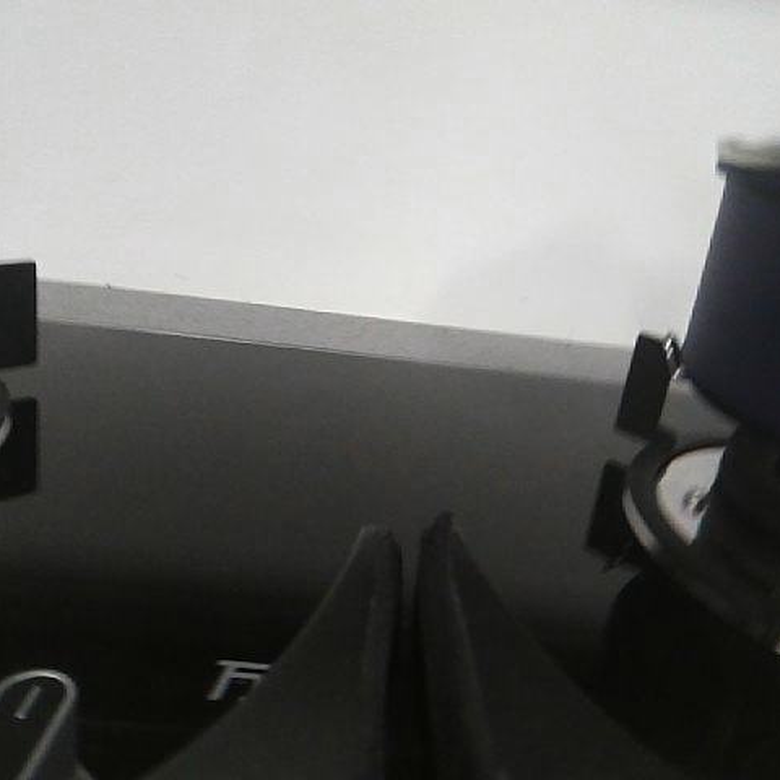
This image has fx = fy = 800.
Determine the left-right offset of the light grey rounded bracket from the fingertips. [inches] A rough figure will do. Left by 3 inches
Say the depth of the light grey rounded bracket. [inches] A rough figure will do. 6 inches
